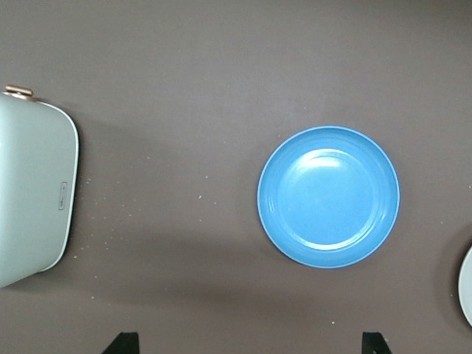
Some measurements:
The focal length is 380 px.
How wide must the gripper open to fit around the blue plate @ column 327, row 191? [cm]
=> approx. 20.0 centimetres
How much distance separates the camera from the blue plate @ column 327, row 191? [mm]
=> approx. 536 millimetres
